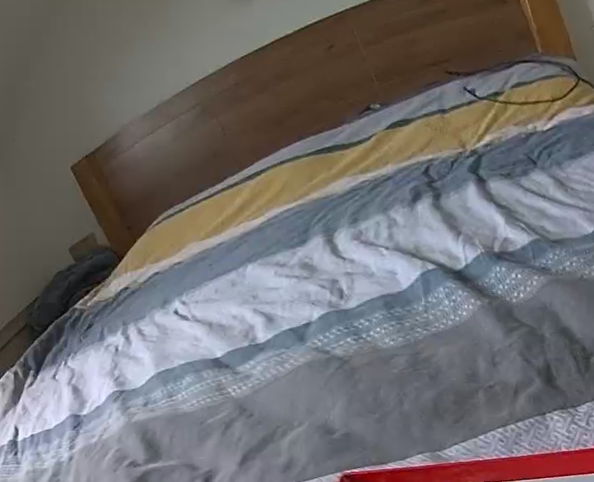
[request] For the point at (58,15) and the point at (439,352), whose distance to the camera is larger?
[reply] point at (58,15)
[request] depth from camera for the point at (326,206)
In cm, please. Just the number.
[reply] 108.8
[request] Give me the range from the camera to the point at (407,423). In cm, please. Just the number.
[reply] 30.8
[request] How much distance separates the camera from the point at (126,57) (cm)? Just the number.
[reply] 183.1
[request] the camera and the point at (582,161) more than 30 centimetres apart? Return a boolean.
[reply] True
[request] The point at (87,389) is how far from the camera (cm)? Just the number.
[reply] 77.6
